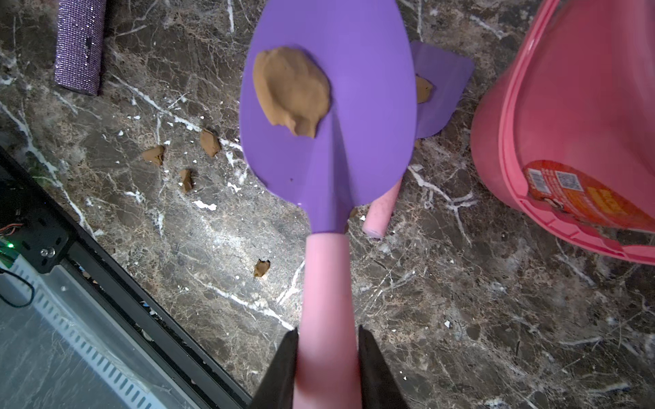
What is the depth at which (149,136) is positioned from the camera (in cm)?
30.4

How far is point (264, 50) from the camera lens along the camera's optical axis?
8.8 centimetres

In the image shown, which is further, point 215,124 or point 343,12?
point 215,124

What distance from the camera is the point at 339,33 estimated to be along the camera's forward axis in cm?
9.0

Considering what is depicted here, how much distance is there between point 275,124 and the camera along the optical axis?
0.091 meters

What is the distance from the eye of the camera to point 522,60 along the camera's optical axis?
0.442 ft

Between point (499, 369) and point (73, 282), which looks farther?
point (73, 282)

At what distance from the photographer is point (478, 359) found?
264mm

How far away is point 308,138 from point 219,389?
1.121 feet

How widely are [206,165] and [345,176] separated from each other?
0.857 ft

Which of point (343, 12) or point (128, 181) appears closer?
point (343, 12)

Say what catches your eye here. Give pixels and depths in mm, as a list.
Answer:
- hand trowel (354,106): 93 mm

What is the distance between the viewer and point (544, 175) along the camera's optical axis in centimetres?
16.4

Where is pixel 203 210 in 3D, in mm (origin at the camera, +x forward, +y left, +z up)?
(297, 156, -1)

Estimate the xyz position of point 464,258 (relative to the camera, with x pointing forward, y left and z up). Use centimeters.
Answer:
(26.4, -16.1, -5.1)

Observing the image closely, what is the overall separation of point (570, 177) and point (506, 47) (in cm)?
19.5

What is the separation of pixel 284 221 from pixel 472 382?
0.281 metres

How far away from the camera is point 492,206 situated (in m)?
0.261
